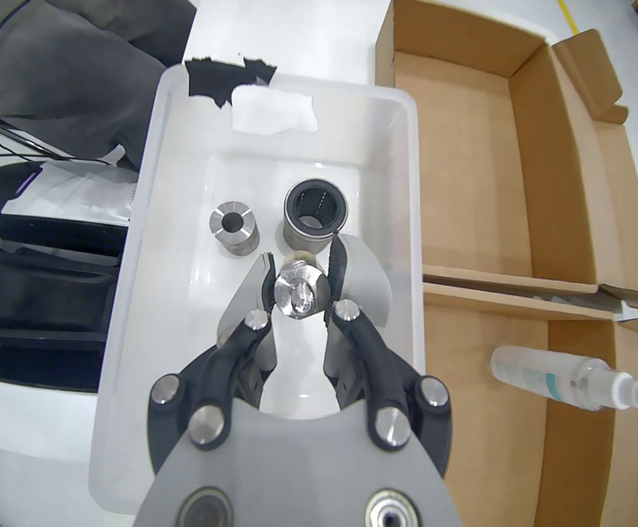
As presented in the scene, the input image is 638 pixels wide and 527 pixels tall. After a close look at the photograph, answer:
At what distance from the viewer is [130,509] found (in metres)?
0.128

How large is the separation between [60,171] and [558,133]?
0.847 meters

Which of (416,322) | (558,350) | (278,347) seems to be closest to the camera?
(416,322)

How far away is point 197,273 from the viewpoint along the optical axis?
243 mm

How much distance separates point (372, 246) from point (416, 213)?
75 mm

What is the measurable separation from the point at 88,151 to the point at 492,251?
2.192ft

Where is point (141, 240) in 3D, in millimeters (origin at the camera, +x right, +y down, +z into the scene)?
(-113, -14, 150)

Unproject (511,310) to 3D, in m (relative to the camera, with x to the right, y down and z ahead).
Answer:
(0.184, 0.045, 0.234)

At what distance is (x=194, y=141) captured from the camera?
24.8cm

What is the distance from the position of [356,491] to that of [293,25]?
451 mm

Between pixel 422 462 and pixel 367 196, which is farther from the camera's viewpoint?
pixel 367 196

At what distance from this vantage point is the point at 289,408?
0.237m

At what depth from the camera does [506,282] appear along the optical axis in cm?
21.1

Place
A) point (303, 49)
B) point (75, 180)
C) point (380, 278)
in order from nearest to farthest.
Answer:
point (380, 278) < point (303, 49) < point (75, 180)

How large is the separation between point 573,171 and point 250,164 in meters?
0.356

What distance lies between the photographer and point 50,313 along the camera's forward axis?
465 millimetres

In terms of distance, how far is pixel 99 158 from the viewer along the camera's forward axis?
1.555 feet

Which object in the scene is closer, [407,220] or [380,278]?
[380,278]

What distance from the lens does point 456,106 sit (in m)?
0.313

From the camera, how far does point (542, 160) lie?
285mm

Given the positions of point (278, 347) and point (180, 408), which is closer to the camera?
point (180, 408)

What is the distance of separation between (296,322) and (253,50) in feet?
1.118

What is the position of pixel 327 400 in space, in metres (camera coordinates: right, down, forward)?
(0.007, 0.133, 0.243)
